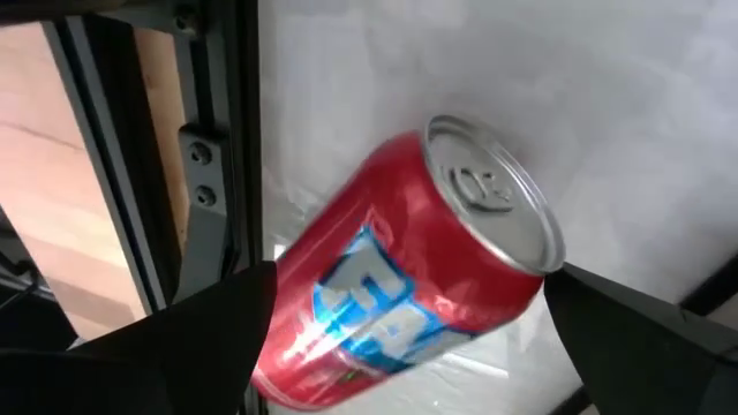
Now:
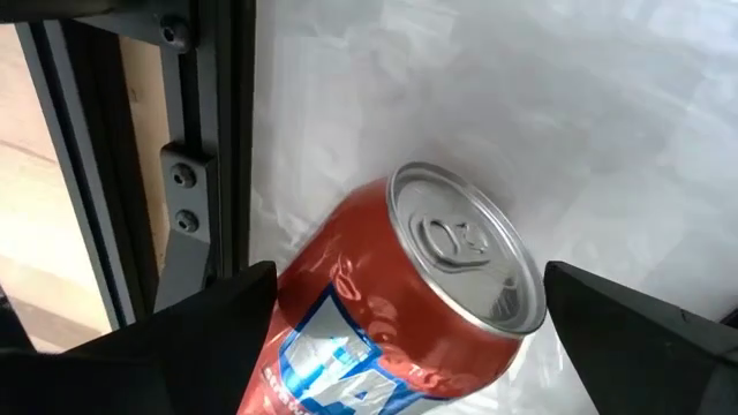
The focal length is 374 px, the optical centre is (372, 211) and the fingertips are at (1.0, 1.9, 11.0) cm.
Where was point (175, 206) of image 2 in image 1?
[194, 183]
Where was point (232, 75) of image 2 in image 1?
[239, 59]
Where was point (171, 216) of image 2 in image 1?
[190, 192]
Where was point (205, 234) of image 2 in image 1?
[222, 207]
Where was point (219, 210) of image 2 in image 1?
[234, 185]
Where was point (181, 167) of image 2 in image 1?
[197, 146]
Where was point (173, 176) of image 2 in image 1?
[190, 155]
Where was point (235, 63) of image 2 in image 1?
[242, 48]
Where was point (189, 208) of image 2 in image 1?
[206, 183]
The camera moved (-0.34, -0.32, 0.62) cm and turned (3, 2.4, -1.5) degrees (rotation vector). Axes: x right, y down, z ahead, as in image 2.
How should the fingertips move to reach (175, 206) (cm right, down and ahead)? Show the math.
Same point in image 1: (194, 183)
Lens distortion: small
Without the rotation = (194, 183) rotated by (-3, -2.4, 1.5) degrees = (175, 197)
Parallax in y = 197 - 206 = -9 px, too small to triangulate
Estimated depth ≈ 13.0 cm
Right of the camera = (x - centre x) × depth / focal length = (175 - 372) × 13.0 / 374 = -6.8 cm
Down from the camera = (y - centre y) × depth / focal length = (206 - 211) × 13.0 / 374 = -0.2 cm
Offset = (right, down, depth) - fingertips = (-6.8, -0.2, 13.0) - (1.0, 1.9, 11.0) = (-7.8, -2.1, 2.0) cm
Between the fingers? no
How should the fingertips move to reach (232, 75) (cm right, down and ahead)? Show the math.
Same point in image 1: (239, 59)
Lens distortion: small
Without the rotation = (239, 59) rotated by (-3, -2.4, 1.5) degrees = (228, 76)
Parallax in x = 228 - 232 = -4 px, too small to triangulate
Estimated depth ≈ 11.5 cm
Right of the camera = (x - centre x) × depth / focal length = (232 - 372) × 11.5 / 374 = -4.3 cm
Down from the camera = (y - centre y) × depth / focal length = (75 - 211) × 11.5 / 374 = -4.2 cm
Offset = (right, down, depth) - fingertips = (-4.3, -4.2, 11.5) - (1.0, 1.9, 11.0) = (-5.3, -6.1, 0.5) cm
Between the fingers? no
